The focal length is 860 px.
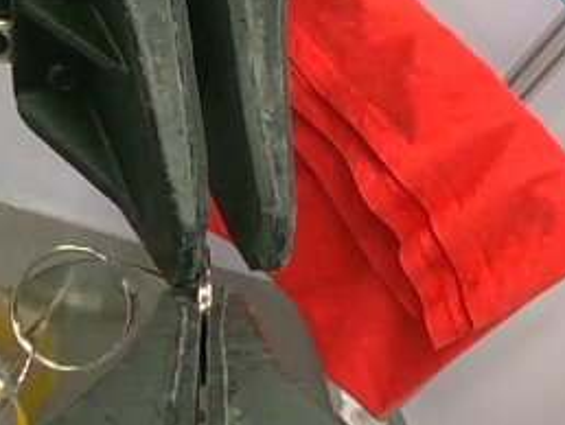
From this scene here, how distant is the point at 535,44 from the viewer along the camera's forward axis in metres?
0.954

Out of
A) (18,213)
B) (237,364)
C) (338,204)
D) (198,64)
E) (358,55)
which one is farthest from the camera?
(18,213)

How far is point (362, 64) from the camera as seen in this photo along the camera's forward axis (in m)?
0.640

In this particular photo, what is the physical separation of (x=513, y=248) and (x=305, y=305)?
192 mm

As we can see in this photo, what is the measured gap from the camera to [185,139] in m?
0.136

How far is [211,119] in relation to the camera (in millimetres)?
156

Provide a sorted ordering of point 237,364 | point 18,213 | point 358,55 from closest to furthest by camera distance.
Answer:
point 237,364
point 358,55
point 18,213

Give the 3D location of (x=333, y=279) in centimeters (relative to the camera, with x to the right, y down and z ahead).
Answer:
(4.1, 5.4, 71.0)

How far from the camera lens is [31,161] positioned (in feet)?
2.866

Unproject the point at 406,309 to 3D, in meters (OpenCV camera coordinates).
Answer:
(0.094, 0.075, 0.671)

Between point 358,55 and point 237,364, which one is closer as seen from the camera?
point 237,364

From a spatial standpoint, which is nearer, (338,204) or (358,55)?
(358,55)

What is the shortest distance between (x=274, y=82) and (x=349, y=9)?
51.1cm

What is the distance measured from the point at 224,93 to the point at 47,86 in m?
0.053

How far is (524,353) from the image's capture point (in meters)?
0.888

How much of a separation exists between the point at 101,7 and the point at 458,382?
842 millimetres

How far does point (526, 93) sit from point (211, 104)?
86.2 cm

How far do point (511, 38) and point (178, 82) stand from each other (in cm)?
86.5

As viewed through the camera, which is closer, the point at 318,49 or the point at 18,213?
the point at 318,49

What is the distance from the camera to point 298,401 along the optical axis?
0.095 m

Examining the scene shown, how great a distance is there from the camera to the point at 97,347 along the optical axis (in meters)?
0.148

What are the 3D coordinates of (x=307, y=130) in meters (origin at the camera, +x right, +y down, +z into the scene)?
(0.019, -0.064, 0.678)

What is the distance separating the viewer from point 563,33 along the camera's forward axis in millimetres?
936
